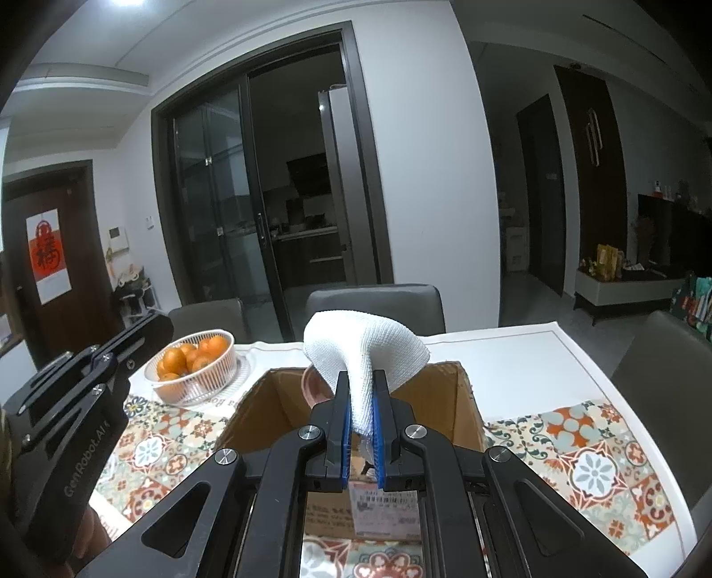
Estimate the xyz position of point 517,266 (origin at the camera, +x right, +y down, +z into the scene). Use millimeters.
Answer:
(2017, -505, 3077)

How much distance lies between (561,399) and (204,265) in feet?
6.84

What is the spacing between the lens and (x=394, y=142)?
3.879ft

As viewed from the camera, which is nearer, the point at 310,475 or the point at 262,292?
the point at 310,475

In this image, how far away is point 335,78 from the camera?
214.3cm

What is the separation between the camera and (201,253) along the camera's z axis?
1.72 metres

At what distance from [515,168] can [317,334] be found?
12.184 feet

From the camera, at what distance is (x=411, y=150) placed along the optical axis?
1182mm

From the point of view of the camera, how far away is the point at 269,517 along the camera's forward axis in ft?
0.14

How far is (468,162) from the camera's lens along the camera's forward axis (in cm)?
115.6

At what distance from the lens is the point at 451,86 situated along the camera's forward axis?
1004 millimetres

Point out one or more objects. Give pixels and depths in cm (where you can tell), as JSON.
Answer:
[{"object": "grey chairs", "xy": [378, 303], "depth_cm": 69.7}, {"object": "dark glass doors", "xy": [253, 190]}]

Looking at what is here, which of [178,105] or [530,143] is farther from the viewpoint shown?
[530,143]

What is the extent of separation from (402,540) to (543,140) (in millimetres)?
3290

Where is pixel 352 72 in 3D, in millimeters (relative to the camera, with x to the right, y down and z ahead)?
(-39, -1239, 1061)

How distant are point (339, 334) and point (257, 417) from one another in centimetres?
21.6

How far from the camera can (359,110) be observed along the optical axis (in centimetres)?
114.8
